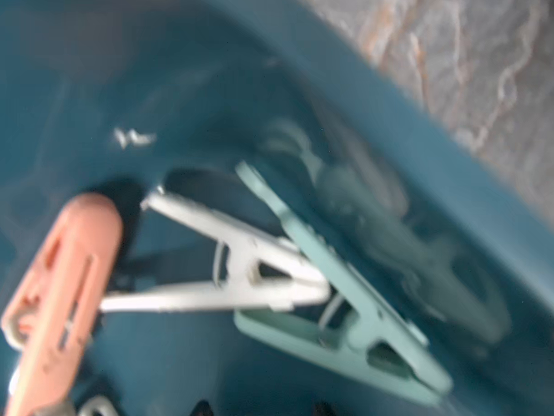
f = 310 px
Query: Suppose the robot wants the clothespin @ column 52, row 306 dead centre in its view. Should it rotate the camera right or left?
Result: Left
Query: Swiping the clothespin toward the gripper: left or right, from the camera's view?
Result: Right
